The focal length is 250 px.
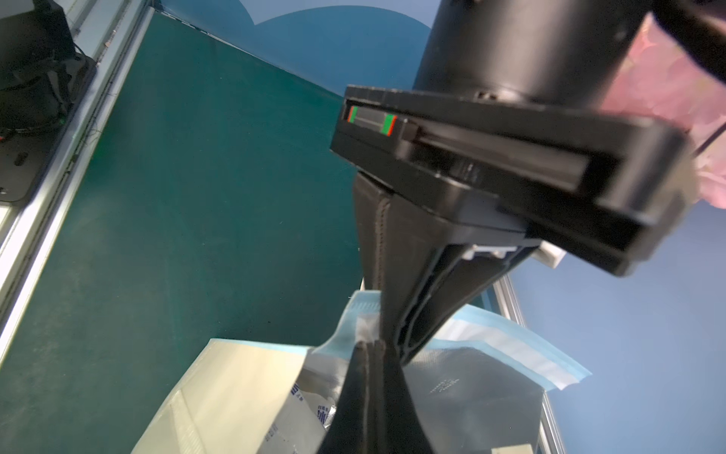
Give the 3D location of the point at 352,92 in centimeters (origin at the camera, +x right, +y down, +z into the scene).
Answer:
(-0.4, -4.6, 10.4)

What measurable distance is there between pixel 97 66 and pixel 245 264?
1.048 feet

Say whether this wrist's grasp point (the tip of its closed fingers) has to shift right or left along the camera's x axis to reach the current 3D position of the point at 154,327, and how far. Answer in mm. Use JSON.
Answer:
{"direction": "left", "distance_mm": 227}

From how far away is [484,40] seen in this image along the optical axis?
0.069 metres

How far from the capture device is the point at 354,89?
103 mm

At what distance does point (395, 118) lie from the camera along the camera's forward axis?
83mm

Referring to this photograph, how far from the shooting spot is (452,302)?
0.335ft

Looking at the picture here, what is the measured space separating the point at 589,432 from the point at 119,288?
735 mm

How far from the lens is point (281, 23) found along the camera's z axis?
1.717 ft

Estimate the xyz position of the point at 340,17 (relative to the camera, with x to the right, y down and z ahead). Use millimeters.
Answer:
(-48, -374, 526)

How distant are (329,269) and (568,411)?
0.509 metres

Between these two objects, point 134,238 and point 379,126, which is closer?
point 379,126

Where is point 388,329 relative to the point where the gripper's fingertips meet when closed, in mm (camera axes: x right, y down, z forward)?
(9, -9, 2)

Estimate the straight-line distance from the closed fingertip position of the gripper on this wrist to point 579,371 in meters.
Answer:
0.153

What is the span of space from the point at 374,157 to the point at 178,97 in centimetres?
44.5

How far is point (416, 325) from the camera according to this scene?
0.353ft

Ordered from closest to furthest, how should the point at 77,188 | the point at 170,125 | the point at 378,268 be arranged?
the point at 378,268
the point at 77,188
the point at 170,125

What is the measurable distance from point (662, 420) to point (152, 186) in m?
0.793

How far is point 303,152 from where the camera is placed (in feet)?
1.606

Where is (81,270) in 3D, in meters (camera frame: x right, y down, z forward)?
(-0.291, 0.056, 0.263)

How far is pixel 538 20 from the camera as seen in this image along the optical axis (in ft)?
0.213

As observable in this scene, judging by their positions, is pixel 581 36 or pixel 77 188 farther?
pixel 77 188

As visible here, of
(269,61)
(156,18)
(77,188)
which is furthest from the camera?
(269,61)

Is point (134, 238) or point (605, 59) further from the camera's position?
point (134, 238)

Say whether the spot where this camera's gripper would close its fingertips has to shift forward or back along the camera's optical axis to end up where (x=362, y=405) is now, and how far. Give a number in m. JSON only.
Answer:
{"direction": "back", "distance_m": 0.029}

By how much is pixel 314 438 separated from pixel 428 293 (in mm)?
268

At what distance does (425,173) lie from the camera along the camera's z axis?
7.3cm
